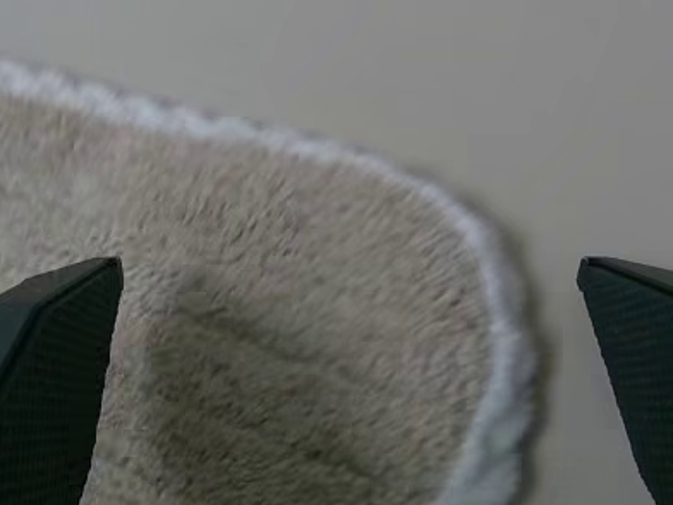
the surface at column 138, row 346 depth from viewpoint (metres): 0.107
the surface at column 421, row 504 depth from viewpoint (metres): 0.095
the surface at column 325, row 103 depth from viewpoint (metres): 0.113
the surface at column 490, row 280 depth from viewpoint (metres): 0.103
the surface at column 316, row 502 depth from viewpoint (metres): 0.097
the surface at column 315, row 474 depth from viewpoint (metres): 0.098
